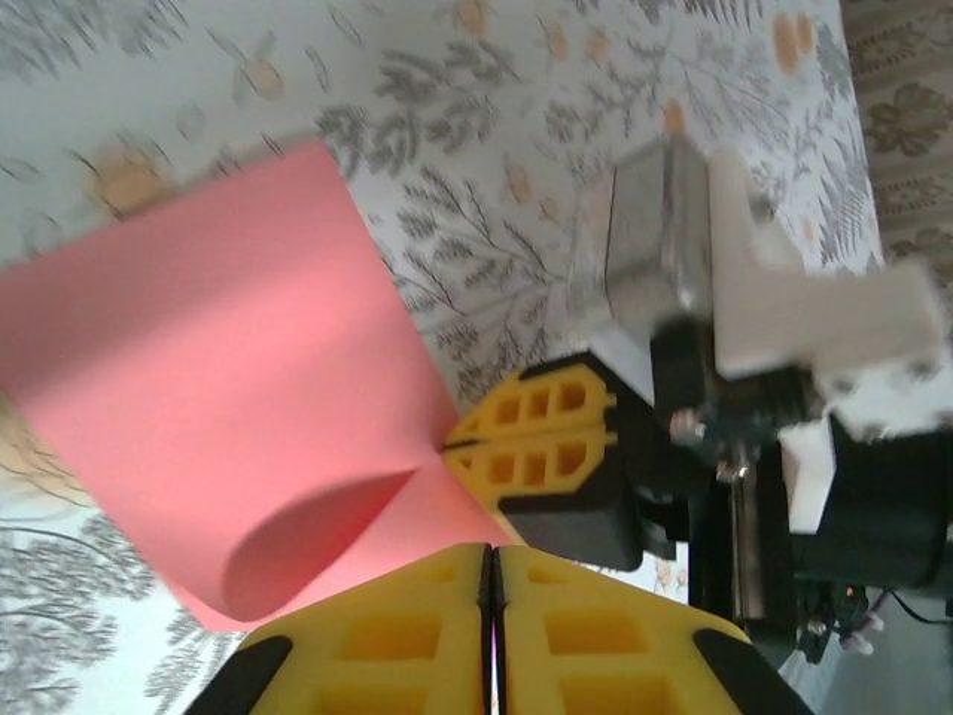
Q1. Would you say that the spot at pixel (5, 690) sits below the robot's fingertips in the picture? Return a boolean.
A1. true

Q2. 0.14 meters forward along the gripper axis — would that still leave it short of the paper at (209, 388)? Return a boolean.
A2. false

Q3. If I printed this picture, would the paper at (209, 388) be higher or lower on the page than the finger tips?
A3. higher

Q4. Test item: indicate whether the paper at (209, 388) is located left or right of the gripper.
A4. left

